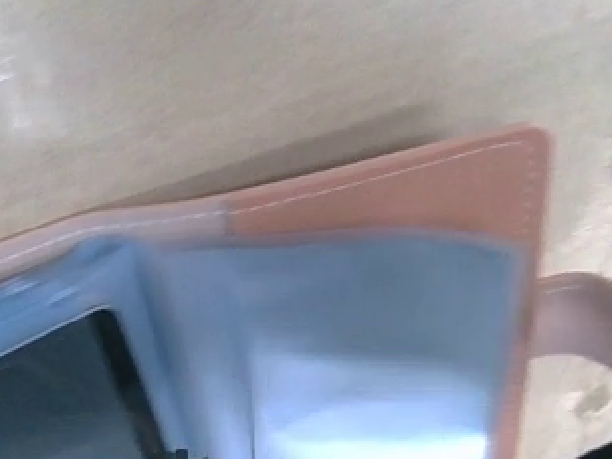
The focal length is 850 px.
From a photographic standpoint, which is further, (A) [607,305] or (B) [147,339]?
(A) [607,305]

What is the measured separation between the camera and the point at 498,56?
17.4 cm

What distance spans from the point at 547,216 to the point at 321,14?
82 millimetres

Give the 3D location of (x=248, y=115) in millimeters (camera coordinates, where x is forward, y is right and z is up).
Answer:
(153, -10, 20)

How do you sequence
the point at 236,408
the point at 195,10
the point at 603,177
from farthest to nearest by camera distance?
the point at 603,177 > the point at 236,408 > the point at 195,10

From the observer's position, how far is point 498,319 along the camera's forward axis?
16.6 centimetres

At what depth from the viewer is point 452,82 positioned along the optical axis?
17.1 cm

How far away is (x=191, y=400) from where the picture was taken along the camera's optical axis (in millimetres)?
158

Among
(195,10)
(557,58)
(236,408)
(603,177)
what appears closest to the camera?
(195,10)

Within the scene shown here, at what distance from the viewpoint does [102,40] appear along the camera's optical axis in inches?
5.27

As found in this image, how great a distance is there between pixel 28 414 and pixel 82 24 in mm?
65

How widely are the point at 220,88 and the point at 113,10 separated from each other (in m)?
0.02

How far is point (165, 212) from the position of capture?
0.487ft

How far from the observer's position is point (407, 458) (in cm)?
17.6

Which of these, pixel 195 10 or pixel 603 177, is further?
pixel 603 177

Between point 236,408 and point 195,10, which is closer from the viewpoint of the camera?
point 195,10

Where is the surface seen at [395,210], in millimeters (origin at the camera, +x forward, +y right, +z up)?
(165, 16, 3)

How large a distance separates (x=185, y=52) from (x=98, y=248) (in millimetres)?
35

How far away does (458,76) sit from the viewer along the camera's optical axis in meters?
0.17

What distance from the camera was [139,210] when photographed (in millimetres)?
148

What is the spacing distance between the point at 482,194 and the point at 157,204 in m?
0.07

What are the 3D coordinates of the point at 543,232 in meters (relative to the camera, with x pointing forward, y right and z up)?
(0.206, 0.055, -0.001)

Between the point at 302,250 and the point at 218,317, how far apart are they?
19mm
